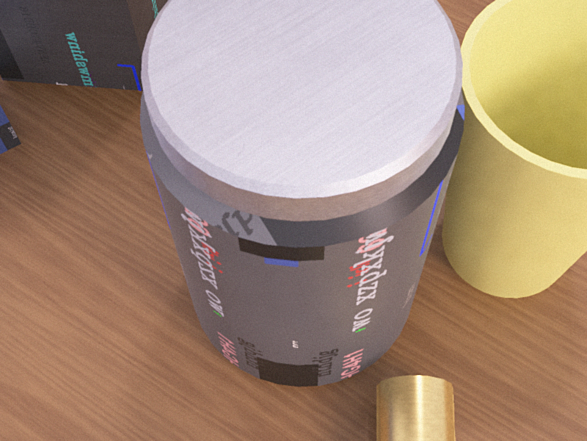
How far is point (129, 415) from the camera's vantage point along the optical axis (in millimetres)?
301

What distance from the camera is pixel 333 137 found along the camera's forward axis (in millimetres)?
189

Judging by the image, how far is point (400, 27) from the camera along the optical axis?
0.671 ft

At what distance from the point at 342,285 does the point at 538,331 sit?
12.5cm

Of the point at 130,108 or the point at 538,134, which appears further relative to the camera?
the point at 130,108

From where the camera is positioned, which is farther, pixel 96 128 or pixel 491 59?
pixel 96 128

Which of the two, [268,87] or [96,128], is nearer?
[268,87]

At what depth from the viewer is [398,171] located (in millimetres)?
187

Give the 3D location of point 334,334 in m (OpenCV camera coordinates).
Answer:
(0.013, 0.036, 0.255)

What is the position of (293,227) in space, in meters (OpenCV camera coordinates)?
(0.000, 0.002, 0.197)

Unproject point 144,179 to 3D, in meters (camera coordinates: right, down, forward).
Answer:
(-0.063, -0.017, 0.349)

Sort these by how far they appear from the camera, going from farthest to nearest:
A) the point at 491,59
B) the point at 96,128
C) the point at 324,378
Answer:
the point at 96,128
the point at 324,378
the point at 491,59

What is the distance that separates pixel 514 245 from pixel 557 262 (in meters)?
0.022

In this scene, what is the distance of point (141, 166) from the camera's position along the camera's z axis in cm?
35.2

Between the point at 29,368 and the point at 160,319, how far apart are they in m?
0.052

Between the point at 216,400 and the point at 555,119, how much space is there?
0.534 feet

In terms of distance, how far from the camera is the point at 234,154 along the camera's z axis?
0.187 metres

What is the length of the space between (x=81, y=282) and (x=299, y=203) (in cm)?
16.7

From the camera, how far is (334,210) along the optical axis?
19.1 centimetres

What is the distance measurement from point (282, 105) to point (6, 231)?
7.37 inches

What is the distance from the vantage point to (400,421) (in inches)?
10.77

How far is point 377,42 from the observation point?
0.202 m

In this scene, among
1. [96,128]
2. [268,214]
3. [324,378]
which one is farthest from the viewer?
[96,128]
